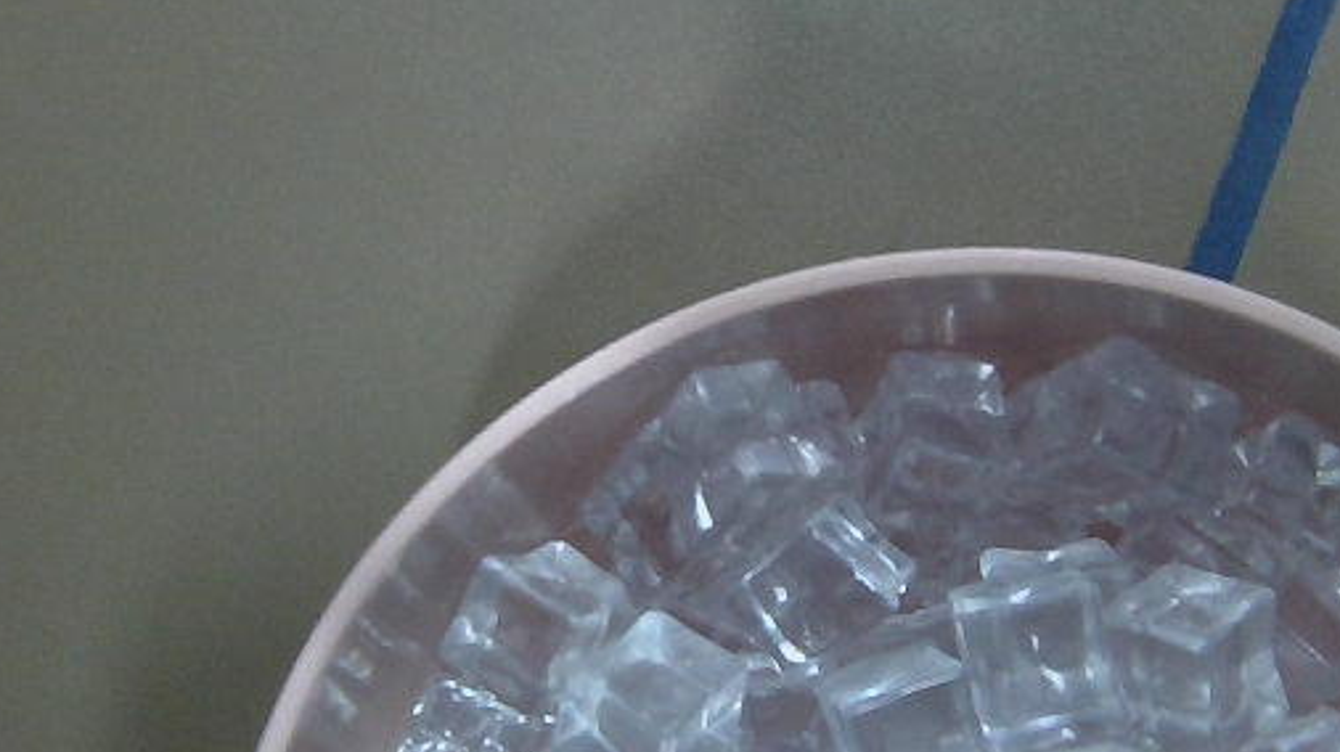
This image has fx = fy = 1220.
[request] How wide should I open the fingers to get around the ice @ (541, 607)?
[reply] ~2 centimetres
